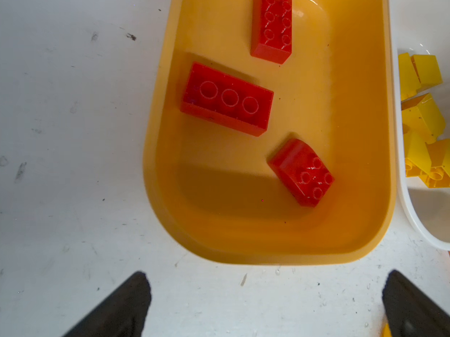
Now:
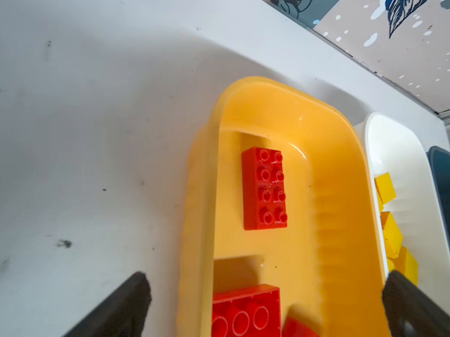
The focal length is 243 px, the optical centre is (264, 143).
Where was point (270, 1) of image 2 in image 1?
out of view
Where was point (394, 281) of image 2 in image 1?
on the gripper
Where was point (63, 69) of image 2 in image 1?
out of view
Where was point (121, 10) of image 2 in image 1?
out of view
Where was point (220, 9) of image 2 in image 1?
out of view
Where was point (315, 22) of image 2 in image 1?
out of view
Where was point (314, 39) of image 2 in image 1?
out of view
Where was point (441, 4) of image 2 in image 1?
out of view
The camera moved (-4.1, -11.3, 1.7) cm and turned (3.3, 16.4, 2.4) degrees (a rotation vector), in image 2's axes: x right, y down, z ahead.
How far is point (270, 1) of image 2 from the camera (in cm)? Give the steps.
Same point in image 1: out of view, so can't triangulate
Depth ≈ 34.8 cm
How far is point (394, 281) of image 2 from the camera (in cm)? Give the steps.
Same point in image 1: it moves with the camera, so can't triangulate
Depth ≈ 8.8 cm
